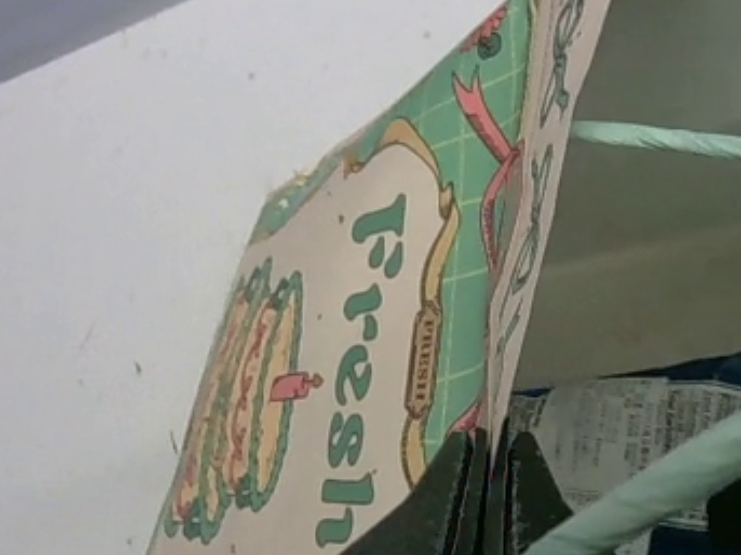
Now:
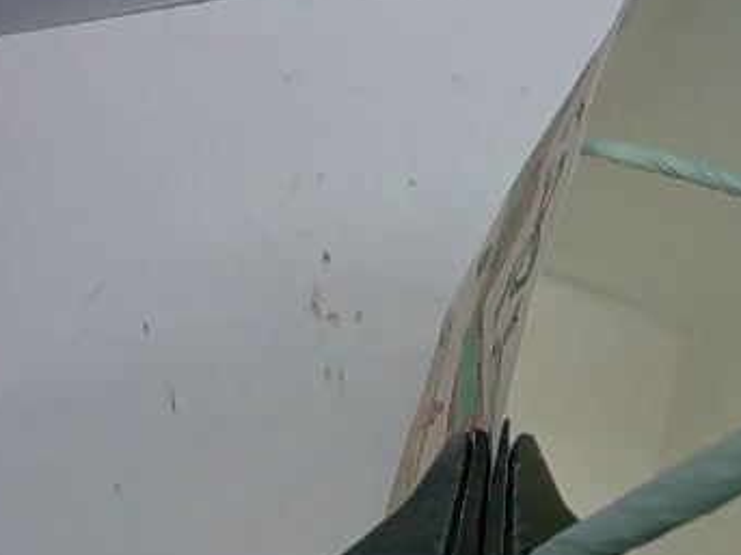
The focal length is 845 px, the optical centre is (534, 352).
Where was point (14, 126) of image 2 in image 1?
out of view
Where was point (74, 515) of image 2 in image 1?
out of view
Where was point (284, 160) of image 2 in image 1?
[255, 163]
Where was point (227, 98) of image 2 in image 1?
[192, 109]
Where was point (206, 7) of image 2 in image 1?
[161, 19]
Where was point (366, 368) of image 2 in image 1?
hidden
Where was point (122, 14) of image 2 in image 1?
[82, 46]
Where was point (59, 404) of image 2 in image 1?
[62, 463]
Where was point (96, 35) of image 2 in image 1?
[59, 74]
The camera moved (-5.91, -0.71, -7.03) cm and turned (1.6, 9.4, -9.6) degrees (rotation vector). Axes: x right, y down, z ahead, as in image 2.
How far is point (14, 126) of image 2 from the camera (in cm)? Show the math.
Same point in image 1: out of view, so can't triangulate
Estimated depth ≈ 51.1 cm
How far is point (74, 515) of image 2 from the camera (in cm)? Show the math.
Same point in image 1: out of view, so can't triangulate
Estimated depth ≈ 43.5 cm
